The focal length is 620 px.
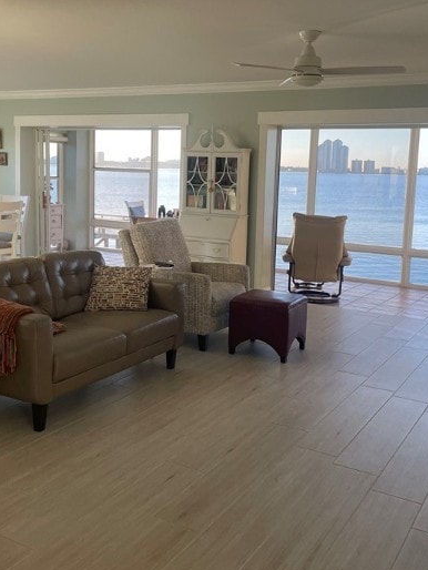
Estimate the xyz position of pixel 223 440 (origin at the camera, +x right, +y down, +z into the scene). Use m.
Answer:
(0.05, 0.83, 3.38)

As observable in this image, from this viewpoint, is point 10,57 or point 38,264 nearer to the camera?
point 38,264

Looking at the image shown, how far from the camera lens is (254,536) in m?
2.54

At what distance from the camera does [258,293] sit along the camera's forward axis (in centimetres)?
505

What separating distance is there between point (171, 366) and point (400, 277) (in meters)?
4.89

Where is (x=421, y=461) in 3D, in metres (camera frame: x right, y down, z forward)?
(1.05, 0.89, 3.20)

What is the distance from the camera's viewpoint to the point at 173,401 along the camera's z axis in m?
3.90

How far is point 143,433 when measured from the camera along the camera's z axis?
11.3ft

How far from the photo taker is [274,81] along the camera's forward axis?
22.6 ft

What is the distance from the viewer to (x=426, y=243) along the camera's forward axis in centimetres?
834

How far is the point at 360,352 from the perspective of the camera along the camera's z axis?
16.8 feet

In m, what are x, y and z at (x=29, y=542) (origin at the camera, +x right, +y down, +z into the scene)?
(-0.71, 0.98, 2.43)

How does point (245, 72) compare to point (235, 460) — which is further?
point (245, 72)

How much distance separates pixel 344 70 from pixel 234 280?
1.98 meters

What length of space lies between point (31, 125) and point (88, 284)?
5.54 metres

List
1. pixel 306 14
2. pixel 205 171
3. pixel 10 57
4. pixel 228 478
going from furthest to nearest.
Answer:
1. pixel 205 171
2. pixel 10 57
3. pixel 306 14
4. pixel 228 478

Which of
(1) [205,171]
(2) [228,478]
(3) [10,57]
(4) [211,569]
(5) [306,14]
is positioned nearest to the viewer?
(4) [211,569]

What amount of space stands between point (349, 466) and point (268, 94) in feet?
16.5

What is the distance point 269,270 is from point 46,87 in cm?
403

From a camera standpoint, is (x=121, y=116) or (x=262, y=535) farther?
(x=121, y=116)

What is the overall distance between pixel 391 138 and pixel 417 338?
3887mm

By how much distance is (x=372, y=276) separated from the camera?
869 cm

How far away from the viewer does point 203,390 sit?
4.11 meters
